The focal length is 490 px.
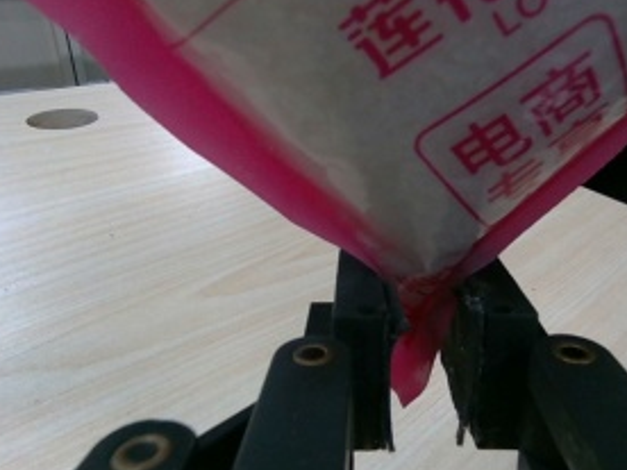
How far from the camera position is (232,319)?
215mm

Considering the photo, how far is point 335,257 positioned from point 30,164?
21.2 centimetres

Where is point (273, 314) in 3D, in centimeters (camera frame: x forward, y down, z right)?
(21.7, 3.5, -1.6)

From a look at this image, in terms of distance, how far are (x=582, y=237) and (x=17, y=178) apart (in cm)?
33.9

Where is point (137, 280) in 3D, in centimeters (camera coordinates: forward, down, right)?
(23.7, 2.1, -8.0)

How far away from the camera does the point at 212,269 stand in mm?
244

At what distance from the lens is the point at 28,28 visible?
4.590 ft

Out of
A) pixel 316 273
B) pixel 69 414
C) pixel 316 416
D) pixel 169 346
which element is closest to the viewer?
pixel 316 416

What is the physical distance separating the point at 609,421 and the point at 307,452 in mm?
34

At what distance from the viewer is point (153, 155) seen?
35.1 centimetres

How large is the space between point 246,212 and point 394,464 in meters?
0.171

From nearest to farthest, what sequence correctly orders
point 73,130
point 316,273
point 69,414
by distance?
point 69,414
point 316,273
point 73,130

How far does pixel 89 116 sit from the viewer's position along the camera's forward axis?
1.339ft

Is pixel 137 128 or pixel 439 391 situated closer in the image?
pixel 439 391

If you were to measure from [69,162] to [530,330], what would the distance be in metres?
0.333

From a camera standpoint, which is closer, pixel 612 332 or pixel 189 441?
pixel 189 441

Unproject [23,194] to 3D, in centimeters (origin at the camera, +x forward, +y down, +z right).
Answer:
(30.2, -2.3, -16.3)

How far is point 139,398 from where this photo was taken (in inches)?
7.10

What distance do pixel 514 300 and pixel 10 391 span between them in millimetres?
180

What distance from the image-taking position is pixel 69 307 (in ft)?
0.724

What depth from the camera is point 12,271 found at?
241mm

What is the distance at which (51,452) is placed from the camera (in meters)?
0.163

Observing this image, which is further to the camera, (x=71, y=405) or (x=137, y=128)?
(x=137, y=128)
